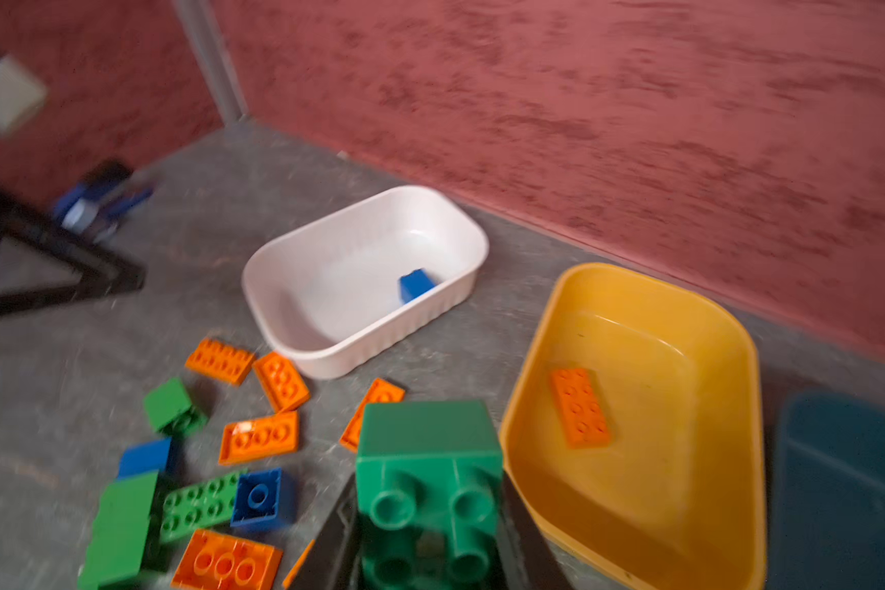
**Question:** If this photo were mirrored left to right, would the oblong orange lego near (x=265, y=437) end up on the left half?
**Answer:** No

**Question:** If this photo were flipped vertically, which side would the green brick near (x=173, y=414) be on, left or right?
**Answer:** Left

